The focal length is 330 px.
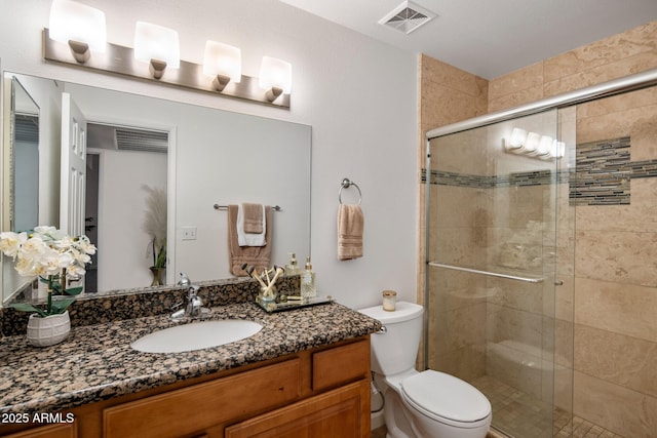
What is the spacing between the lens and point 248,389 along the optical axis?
1.02 metres

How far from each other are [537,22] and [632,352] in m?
1.98

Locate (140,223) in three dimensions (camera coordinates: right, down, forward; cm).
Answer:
(-79, 2, 137)

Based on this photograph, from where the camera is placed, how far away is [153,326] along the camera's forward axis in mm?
1243

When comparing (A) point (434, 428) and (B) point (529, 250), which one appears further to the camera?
(B) point (529, 250)

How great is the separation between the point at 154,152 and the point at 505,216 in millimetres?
1934

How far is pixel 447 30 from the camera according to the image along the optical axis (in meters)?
1.94

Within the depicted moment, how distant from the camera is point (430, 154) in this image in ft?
7.40

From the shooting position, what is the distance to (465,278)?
87.6 inches

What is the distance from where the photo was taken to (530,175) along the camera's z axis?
187 cm

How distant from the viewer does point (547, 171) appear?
69.9 inches

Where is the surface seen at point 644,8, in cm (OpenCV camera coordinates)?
(167, -111, 174)

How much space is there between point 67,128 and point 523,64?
2.77 metres

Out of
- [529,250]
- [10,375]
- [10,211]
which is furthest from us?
[529,250]

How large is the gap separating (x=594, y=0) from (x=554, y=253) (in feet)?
4.28

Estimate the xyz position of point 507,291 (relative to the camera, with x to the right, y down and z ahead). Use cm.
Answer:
(112, 45, 205)

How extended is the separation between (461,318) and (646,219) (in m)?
1.20

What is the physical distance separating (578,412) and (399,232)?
164 cm

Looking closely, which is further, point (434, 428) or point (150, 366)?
point (434, 428)

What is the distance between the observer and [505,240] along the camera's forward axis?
6.57ft

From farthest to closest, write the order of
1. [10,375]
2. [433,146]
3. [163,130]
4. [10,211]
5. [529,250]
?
[433,146] > [529,250] > [163,130] > [10,211] > [10,375]

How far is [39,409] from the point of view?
0.74 m
